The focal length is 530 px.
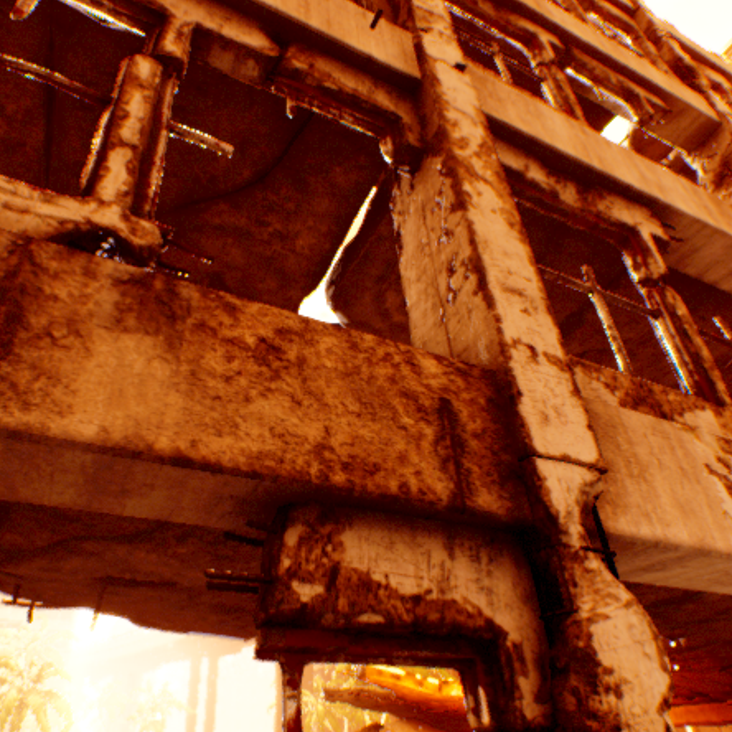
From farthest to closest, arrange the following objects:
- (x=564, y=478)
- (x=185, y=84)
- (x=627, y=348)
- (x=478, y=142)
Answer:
(x=627, y=348)
(x=185, y=84)
(x=478, y=142)
(x=564, y=478)

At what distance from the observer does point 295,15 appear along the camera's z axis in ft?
11.1

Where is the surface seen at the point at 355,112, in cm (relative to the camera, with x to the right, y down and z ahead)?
(-9, -151, 339)

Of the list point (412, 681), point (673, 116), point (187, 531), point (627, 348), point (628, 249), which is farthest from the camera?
point (412, 681)

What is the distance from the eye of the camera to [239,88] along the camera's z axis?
389 centimetres

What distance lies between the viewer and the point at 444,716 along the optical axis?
15249mm

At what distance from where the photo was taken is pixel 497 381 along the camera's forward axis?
7.45ft

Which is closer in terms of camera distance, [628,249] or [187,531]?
[187,531]

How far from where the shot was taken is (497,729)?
155 centimetres

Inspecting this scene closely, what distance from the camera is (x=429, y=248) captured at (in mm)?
3067

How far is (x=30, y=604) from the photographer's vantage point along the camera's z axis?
4.01 m

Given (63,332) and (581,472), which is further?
(581,472)

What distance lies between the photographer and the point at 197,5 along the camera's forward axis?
10.1ft

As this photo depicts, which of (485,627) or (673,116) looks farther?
(673,116)

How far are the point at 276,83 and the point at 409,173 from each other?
0.94 m

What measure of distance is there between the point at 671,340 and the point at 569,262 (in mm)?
1777

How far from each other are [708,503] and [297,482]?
2.02 metres

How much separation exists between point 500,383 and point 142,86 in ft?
6.78

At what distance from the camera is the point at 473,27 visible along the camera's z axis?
6.38 meters

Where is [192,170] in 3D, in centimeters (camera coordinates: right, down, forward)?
(-143, -156, 433)

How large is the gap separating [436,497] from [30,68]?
243 cm

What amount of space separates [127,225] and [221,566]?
6.83 ft

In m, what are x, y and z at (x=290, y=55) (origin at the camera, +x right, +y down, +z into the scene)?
(-0.47, -1.80, 3.29)
